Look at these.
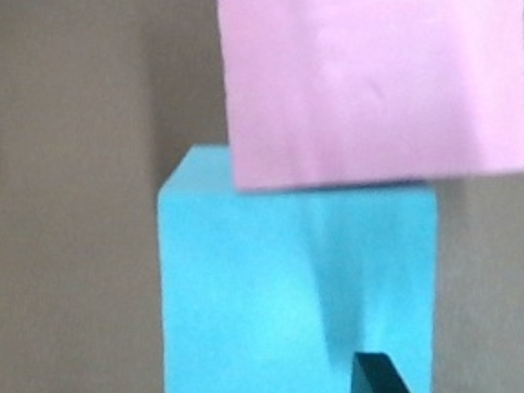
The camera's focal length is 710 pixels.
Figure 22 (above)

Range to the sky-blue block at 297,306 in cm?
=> 16.2 cm
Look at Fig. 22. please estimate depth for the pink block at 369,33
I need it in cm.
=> 14.6 cm
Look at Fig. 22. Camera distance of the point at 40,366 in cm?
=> 23.7 cm
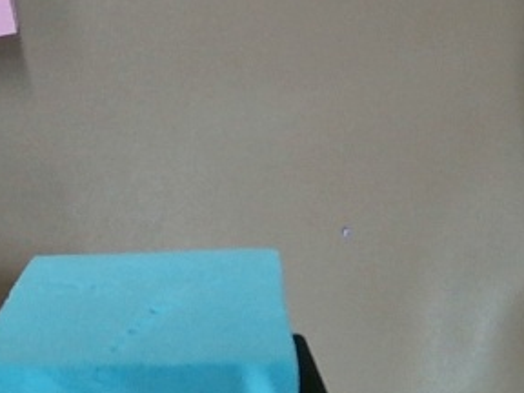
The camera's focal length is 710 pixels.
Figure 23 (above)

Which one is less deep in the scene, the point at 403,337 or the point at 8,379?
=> the point at 8,379
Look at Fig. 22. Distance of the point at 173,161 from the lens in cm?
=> 21.6 cm
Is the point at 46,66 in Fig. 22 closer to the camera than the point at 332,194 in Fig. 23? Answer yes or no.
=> yes
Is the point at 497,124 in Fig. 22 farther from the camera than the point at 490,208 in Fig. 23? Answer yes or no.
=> no
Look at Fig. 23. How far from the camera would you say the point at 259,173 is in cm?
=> 40.2 cm
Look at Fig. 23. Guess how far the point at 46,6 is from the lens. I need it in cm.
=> 33.9 cm
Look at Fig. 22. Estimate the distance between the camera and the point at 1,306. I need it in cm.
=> 23.2 cm
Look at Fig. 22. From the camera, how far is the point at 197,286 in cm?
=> 16.2 cm
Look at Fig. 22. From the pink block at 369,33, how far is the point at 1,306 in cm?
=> 15.6 cm
